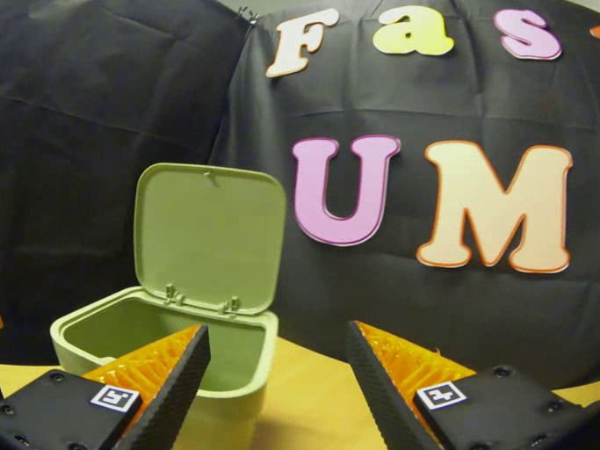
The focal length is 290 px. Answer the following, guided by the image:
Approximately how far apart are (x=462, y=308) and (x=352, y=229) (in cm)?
32.5

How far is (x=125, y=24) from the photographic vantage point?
1.933 feet

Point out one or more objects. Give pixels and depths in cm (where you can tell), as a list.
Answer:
- black cloth wall [69,99]: 55.6 cm
- bin [229,407]

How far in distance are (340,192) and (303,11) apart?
832 millimetres

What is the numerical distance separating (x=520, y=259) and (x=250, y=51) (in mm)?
1199

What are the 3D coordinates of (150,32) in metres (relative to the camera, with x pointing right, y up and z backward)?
(-0.490, 0.752, -0.682)

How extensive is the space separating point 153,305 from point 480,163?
64.5cm

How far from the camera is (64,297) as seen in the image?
0.65m

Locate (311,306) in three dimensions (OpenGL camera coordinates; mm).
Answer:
(33, -234, -715)

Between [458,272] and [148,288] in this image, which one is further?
[458,272]

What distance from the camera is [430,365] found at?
0.316ft

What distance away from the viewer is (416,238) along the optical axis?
0.59 metres

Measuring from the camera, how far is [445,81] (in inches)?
22.54

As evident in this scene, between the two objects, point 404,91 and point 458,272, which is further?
point 404,91

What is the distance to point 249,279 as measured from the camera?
0.30 m

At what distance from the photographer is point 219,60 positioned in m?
0.95

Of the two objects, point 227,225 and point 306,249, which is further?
point 306,249

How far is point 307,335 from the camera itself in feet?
2.33
